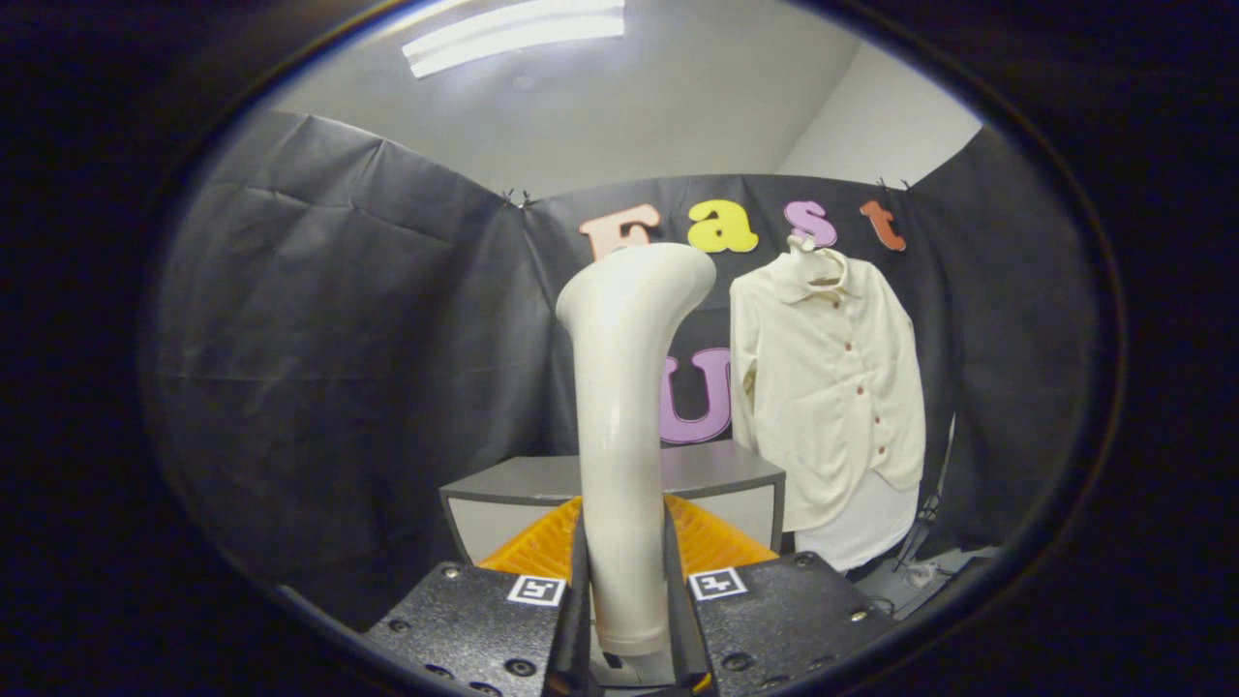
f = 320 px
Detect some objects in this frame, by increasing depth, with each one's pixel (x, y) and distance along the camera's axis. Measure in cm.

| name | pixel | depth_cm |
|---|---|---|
| gray cabinet | [485, 509] | 39.4 |
| cream button jacket | [826, 379] | 51.3 |
| purple letter U | [714, 364] | 87.3 |
| purple letter s | [807, 219] | 90.9 |
| yellow letter a | [720, 225] | 92.9 |

